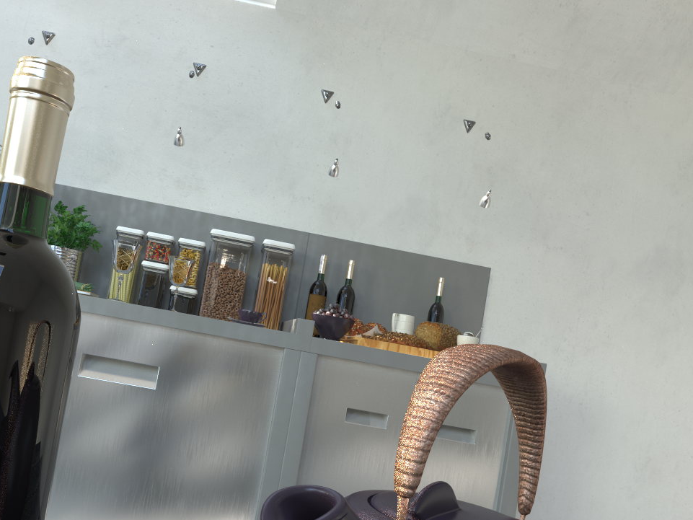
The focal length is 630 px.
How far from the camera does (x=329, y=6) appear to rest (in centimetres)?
268

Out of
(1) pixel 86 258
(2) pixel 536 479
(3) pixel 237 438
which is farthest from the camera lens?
(1) pixel 86 258

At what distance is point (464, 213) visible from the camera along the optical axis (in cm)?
273

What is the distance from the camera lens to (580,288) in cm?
279

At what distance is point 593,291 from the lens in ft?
9.17

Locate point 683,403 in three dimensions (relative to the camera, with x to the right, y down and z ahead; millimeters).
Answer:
(1412, 614, 2814)

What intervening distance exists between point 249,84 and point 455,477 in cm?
169

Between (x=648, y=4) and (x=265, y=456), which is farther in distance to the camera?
(x=648, y=4)

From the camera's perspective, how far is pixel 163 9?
258 centimetres

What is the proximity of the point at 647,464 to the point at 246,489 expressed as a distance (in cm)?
179

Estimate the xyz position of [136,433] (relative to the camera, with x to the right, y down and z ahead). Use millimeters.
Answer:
(-649, 533, 1847)

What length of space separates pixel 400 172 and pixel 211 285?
3.04ft

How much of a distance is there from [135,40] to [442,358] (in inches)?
102

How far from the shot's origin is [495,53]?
111 inches

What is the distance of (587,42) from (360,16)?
36.7 inches

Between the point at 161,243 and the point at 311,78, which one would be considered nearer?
the point at 161,243

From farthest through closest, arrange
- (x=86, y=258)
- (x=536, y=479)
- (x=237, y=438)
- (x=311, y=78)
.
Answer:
(x=311, y=78), (x=86, y=258), (x=237, y=438), (x=536, y=479)

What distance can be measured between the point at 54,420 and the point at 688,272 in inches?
119

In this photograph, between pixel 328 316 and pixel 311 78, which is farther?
pixel 311 78

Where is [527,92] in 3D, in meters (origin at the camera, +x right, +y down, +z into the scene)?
(0.76, -0.69, 2.84)

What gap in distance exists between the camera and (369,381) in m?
2.01

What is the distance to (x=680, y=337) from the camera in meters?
2.85

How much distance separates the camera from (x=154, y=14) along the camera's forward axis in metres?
2.57
